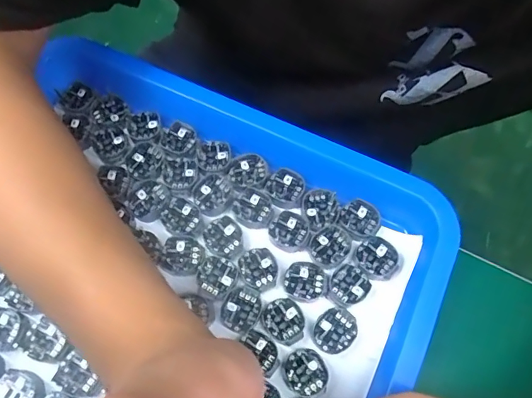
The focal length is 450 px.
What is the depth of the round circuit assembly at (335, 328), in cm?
28.2
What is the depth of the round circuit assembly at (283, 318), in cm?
28.4
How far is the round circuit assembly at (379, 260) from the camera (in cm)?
29.9
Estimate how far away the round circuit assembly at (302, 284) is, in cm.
29.2
